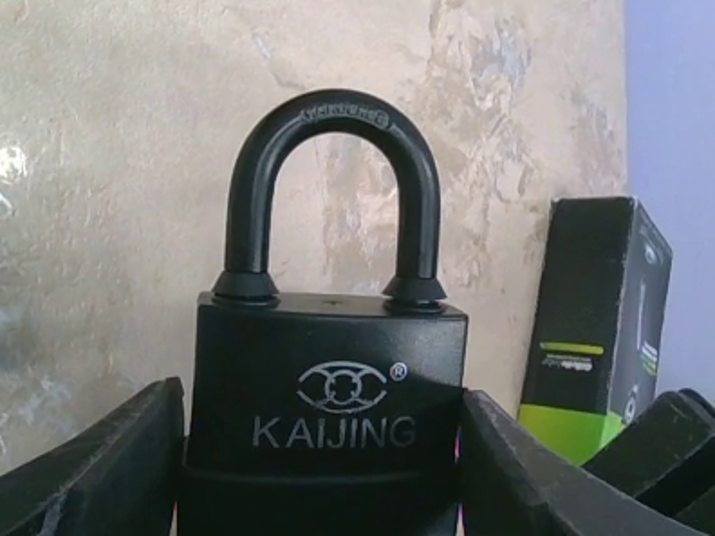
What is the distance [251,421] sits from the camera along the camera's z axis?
0.129 meters

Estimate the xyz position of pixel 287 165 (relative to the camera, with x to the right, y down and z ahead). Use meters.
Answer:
(-0.026, -0.039, 0.268)

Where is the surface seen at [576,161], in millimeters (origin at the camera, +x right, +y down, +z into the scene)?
(156, -75, 502)

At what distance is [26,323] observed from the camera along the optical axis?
18.9cm

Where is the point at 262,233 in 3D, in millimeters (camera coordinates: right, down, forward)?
(-19, -7, 140)

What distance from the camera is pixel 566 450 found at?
16.00 inches

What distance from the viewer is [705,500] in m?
0.159

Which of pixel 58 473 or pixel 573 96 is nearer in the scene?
pixel 58 473

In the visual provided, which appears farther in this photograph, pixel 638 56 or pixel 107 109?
pixel 638 56

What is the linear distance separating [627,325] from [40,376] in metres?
0.346

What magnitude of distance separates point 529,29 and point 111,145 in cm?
31.0

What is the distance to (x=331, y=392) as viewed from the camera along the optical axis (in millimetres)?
130

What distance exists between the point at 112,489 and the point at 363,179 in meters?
0.218

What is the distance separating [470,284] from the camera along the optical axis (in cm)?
38.2

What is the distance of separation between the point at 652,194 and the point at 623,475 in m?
0.506

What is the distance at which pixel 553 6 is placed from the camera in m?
0.468

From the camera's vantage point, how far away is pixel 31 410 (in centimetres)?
18.9

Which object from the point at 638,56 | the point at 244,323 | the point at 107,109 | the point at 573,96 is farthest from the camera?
the point at 638,56

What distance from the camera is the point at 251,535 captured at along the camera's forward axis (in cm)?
13.1

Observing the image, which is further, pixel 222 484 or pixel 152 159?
pixel 152 159

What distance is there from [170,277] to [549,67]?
0.330 metres

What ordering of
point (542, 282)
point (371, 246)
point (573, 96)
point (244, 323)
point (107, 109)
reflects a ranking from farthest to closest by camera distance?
point (573, 96), point (542, 282), point (371, 246), point (107, 109), point (244, 323)

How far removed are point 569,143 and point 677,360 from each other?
0.265 m
